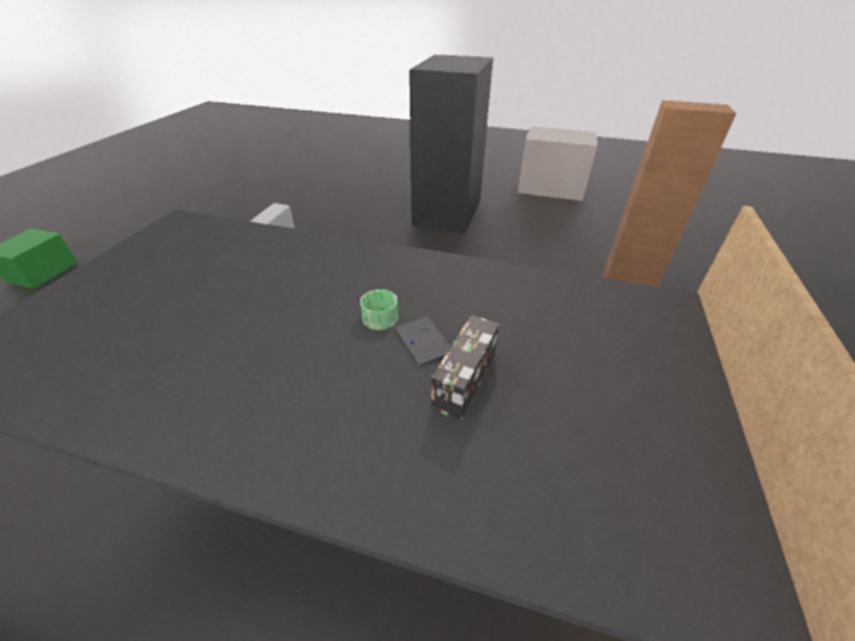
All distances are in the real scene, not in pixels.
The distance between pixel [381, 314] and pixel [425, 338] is 0.136 m.
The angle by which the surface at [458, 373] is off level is 0 degrees.
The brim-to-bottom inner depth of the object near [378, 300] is 0.062 m.
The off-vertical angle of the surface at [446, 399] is 0 degrees.
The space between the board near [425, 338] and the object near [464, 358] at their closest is 0.021 m.
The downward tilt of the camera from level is 41 degrees.
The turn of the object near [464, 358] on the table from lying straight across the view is 64 degrees.
